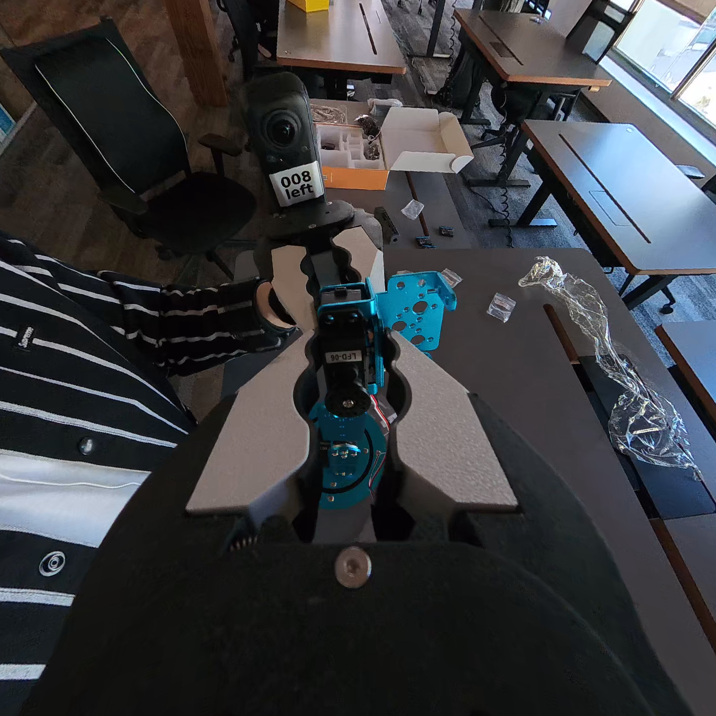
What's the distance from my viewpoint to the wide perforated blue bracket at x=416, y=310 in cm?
15.0
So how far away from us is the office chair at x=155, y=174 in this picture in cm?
146.3
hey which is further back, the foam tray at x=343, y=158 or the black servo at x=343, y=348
foam tray
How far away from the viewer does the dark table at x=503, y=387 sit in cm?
48.9
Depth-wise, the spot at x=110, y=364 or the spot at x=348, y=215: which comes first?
spot at x=348, y=215
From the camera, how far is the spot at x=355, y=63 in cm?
174.5
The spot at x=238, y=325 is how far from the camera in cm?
35.6
